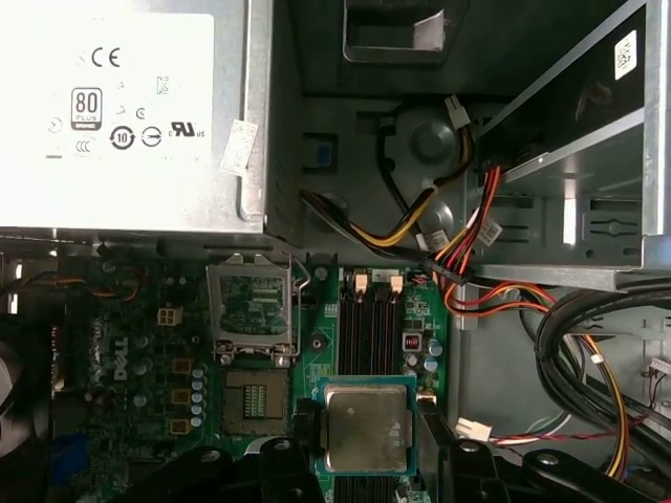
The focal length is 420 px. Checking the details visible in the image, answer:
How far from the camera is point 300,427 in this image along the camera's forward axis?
130 mm

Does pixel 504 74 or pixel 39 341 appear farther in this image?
pixel 504 74

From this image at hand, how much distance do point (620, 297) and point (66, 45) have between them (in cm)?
21.8

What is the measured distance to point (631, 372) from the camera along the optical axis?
27.6 centimetres

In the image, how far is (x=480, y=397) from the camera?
0.897 feet

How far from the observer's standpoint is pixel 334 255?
26.6cm

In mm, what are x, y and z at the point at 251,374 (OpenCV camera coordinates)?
(-52, 72, 254)

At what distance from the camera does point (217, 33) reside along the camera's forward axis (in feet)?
0.379

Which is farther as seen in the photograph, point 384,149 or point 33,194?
point 384,149

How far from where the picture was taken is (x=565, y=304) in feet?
0.650

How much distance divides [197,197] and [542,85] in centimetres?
15.8

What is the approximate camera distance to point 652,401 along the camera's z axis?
0.266 metres

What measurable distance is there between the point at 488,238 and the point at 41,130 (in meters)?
0.206

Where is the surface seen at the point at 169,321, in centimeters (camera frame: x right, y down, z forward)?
(-10.1, 3.9, 25.1)

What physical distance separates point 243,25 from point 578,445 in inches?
12.34

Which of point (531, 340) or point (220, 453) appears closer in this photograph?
point (220, 453)

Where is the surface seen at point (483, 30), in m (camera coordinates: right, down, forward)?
(0.061, -0.093, 0.168)

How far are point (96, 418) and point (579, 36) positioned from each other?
0.324 metres

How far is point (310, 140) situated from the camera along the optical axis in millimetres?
267

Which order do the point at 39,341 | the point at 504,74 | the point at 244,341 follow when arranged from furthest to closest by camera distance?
the point at 244,341
the point at 504,74
the point at 39,341

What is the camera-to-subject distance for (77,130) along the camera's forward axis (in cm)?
11.5

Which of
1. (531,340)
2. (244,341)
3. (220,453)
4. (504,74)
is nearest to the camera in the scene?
(220,453)

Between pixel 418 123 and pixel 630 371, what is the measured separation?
219mm
